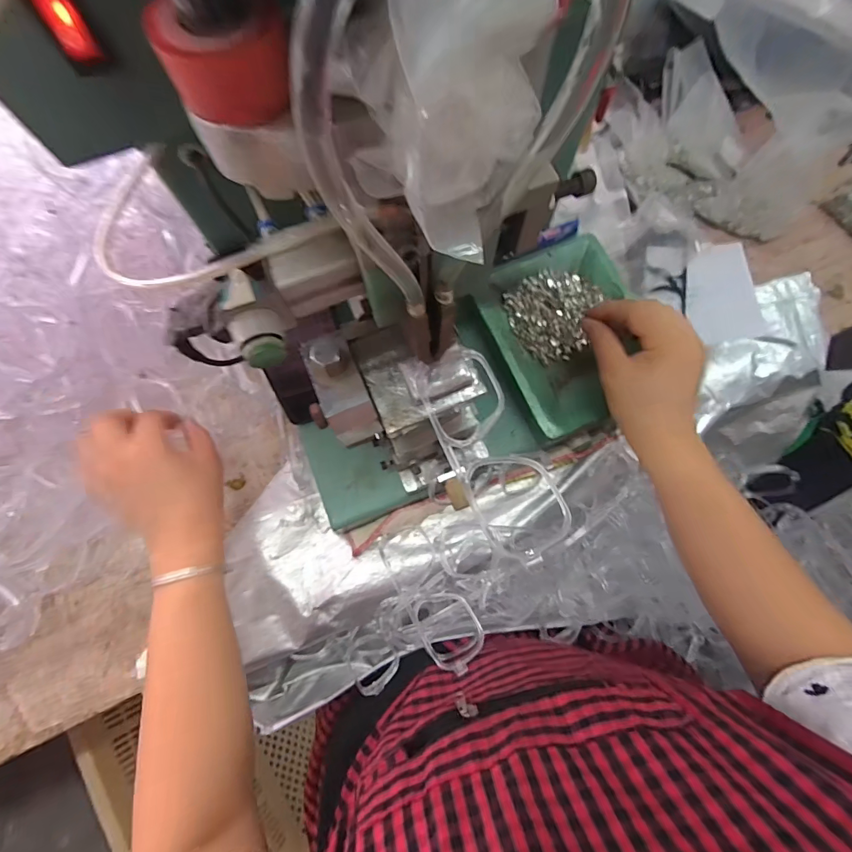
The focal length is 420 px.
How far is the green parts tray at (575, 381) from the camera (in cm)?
43.2
